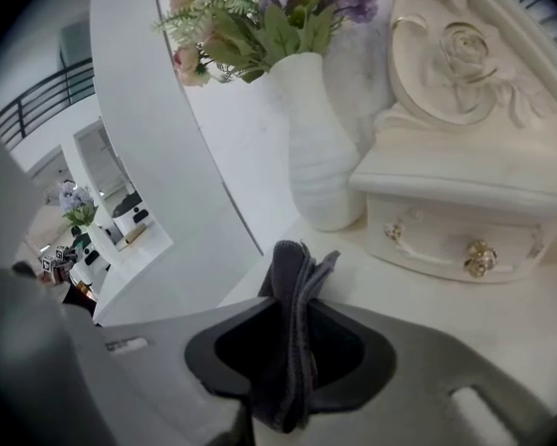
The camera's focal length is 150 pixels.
The camera is separated from the white vase at <317, 157> by 14.2cm.
Comparing the folded dark cloth at <292, 286> and point <259, 135>, the more distant object is point <259, 135>.
The distance from the camera to point <312, 123> comes out to 13.3cm.
Straight-line distance, the folded dark cloth at <292, 286> to the white vase at <317, 157>: 12.4cm.
